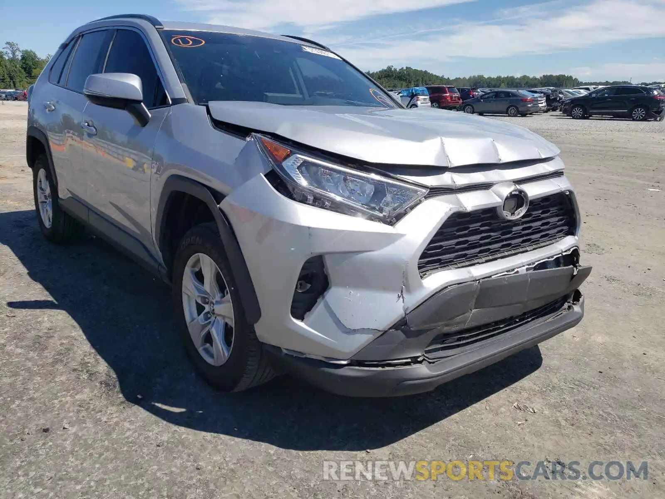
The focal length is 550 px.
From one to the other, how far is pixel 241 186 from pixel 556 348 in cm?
223

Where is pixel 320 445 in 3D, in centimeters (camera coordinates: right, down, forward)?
(-5, 86, 240)

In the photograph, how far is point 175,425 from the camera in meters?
2.51

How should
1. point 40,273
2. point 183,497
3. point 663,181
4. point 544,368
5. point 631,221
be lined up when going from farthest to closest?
point 663,181, point 631,221, point 40,273, point 544,368, point 183,497

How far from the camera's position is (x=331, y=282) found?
210 centimetres

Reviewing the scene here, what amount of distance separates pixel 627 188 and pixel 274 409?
779cm

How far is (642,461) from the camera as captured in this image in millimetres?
2342

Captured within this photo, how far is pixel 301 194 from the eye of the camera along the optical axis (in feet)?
7.00

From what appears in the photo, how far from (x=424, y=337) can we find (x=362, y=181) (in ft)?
2.17

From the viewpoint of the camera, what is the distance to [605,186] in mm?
8656

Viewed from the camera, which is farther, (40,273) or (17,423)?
(40,273)

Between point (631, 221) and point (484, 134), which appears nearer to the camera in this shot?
point (484, 134)

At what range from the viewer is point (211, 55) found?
3260 millimetres

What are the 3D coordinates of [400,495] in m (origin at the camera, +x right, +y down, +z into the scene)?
(0.26, 0.95, 2.12)

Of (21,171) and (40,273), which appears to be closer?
(40,273)

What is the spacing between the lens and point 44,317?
3562 millimetres

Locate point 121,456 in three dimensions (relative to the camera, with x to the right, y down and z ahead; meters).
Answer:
(-0.87, 0.86, 2.28)

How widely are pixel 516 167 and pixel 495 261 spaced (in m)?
0.48

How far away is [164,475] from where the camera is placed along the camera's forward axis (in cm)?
218

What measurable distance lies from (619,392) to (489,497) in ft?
3.89

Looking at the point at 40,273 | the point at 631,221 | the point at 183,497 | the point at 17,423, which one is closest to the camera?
the point at 183,497

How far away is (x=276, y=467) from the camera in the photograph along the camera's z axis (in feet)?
7.38

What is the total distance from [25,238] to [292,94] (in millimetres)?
3501
